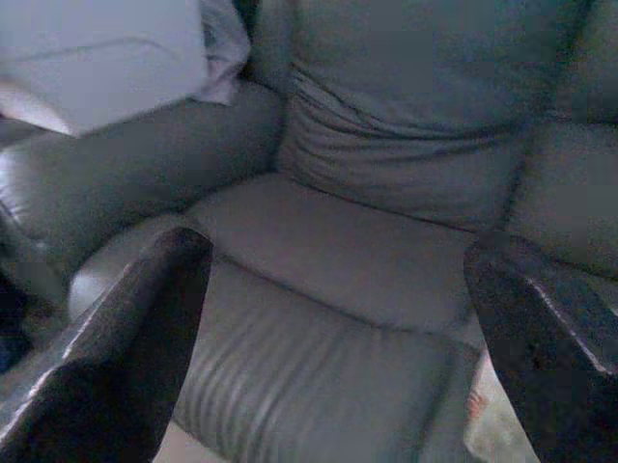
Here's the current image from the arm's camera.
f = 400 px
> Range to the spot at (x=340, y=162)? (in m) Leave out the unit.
0.773
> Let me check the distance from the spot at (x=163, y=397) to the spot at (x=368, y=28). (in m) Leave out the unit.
0.727
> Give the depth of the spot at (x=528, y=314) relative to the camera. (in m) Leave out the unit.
0.072
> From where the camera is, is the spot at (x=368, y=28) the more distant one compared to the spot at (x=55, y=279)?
Yes
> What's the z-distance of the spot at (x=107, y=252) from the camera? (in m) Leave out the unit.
0.597
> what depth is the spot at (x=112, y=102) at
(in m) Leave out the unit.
0.657
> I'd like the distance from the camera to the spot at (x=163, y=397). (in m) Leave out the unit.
0.072
